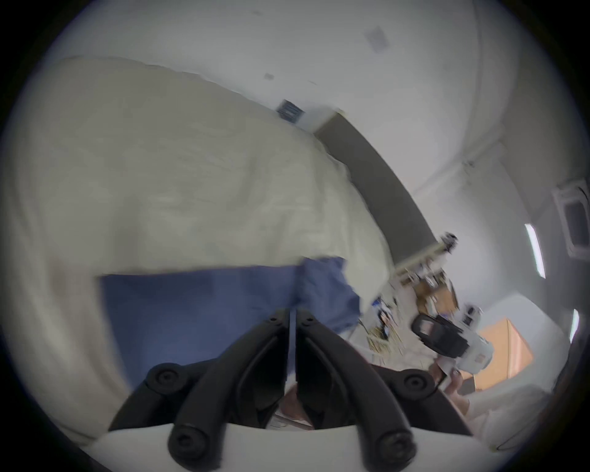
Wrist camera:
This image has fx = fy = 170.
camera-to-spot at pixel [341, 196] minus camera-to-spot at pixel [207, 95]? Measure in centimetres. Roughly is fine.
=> 33cm
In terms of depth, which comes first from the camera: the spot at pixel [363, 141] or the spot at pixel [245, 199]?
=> the spot at pixel [245, 199]
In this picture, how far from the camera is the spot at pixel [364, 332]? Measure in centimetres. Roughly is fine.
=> 139cm
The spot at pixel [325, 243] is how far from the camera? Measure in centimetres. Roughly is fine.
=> 49cm
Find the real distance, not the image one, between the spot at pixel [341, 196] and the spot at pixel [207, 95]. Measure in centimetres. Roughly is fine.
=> 73cm
